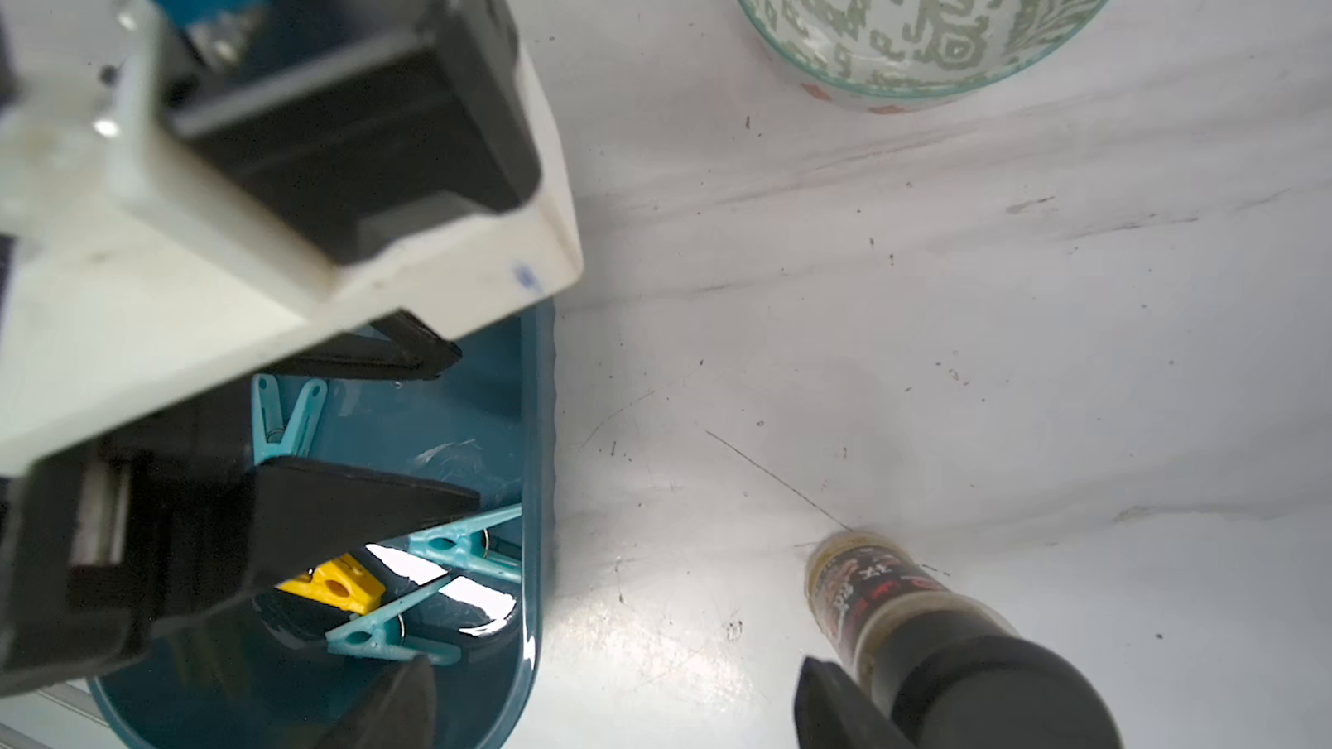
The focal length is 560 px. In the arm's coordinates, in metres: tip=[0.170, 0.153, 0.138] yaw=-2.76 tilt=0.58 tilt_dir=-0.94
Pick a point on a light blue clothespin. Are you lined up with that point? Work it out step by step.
Light blue clothespin: at (455, 543)
Spot straight below the gripper: (672, 546)
Offset right in the picture ≈ -0.086 m
Offset up in the picture ≈ 0.000 m
Picture right, in the arm's axes = (cos(yaw), sin(yaw)) = (cos(-2.76), sin(-2.76)) = (-0.928, -0.372)
Picture up, in the arm's axes = (-sin(yaw), cos(yaw)) = (0.372, -0.928)
Move = offset right * picture right + offset up * picture up = -0.086 * (-0.928, -0.372) + 0.000 * (0.372, -0.928) = (0.080, 0.032) m
Goal = tip + move = (0.170, 0.153) + (0.080, 0.032) = (0.250, 0.185) m
Length of the move = sqrt(0.080^2 + 0.032^2) = 0.086 m
Lined up (within 0.02 m)? 0.086 >= 0.02, so no
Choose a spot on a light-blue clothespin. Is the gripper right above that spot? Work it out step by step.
Light-blue clothespin: at (273, 432)
Spot straight below the gripper: (672, 546)
Offset right in the picture ≈ -0.174 m
Offset up in the picture ≈ 0.041 m
Picture right, in the arm's axes = (cos(yaw), sin(yaw)) = (cos(-2.76), sin(-2.76)) = (-0.928, -0.372)
Picture up, in the arm's axes = (-sin(yaw), cos(yaw)) = (0.372, -0.928)
Move = offset right * picture right + offset up * picture up = -0.174 * (-0.928, -0.372) + 0.041 * (0.372, -0.928) = (0.177, 0.027) m
Goal = tip + move = (0.170, 0.153) + (0.177, 0.027) = (0.347, 0.180) m
Length of the move = sqrt(0.177^2 + 0.027^2) = 0.179 m
Lined up (within 0.02 m)? 0.179 >= 0.02, so no
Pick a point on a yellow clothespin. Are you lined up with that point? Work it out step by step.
Yellow clothespin: at (334, 584)
Spot straight below the gripper: (672, 546)
Offset right in the picture ≈ -0.140 m
Offset up in the picture ≈ -0.018 m
Picture right, in the arm's axes = (cos(yaw), sin(yaw)) = (cos(-2.76), sin(-2.76)) = (-0.928, -0.372)
Picture up, in the arm's axes = (-sin(yaw), cos(yaw)) = (0.372, -0.928)
Move = offset right * picture right + offset up * picture up = -0.140 * (-0.928, -0.372) + (-0.018) * (0.372, -0.928) = (0.123, 0.069) m
Goal = tip + move = (0.170, 0.153) + (0.123, 0.069) = (0.293, 0.222) m
Length of the move = sqrt(0.123^2 + 0.069^2) = 0.141 m
Lined up (within 0.02 m)? 0.141 >= 0.02, so no
